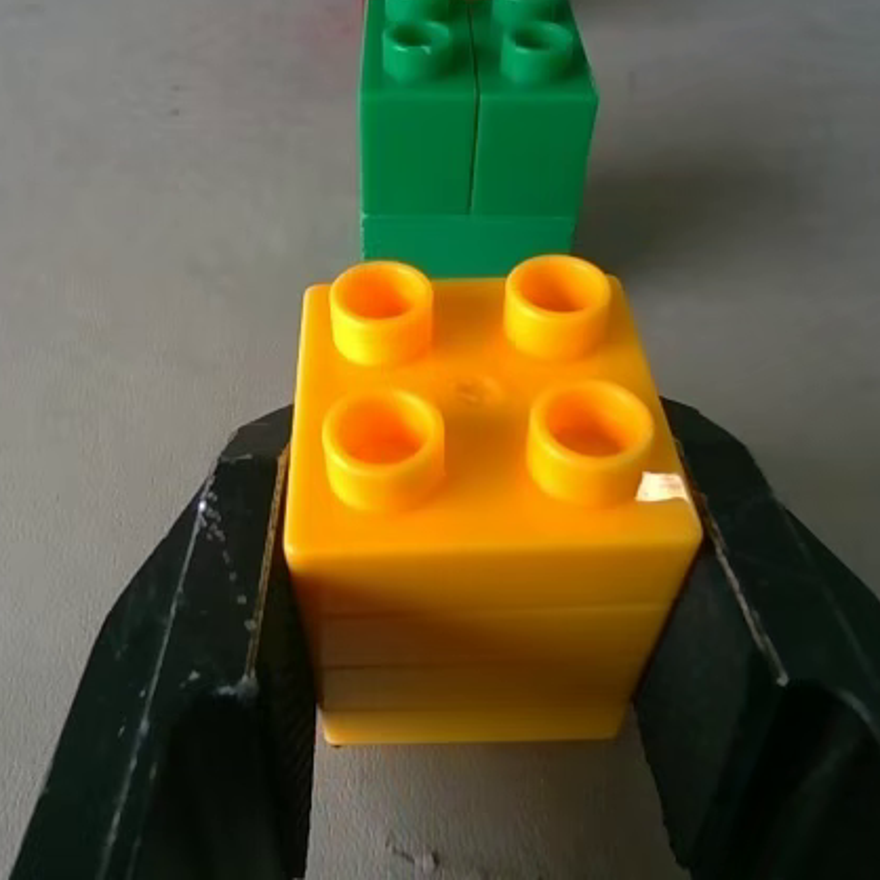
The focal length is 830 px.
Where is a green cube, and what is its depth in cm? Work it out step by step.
Pixel: (415, 91)
Edge pixels: (361, 92), (474, 92)
Apparent size = 474 - 361 = 113 px
Actual size ≈ 1.6 cm
Distance from the camera = focal length · actual size / apparent size = 830 · 1.6 / 113 = 11.8 cm
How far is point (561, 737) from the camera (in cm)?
8.1
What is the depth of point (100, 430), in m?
0.125
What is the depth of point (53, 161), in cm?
17.5
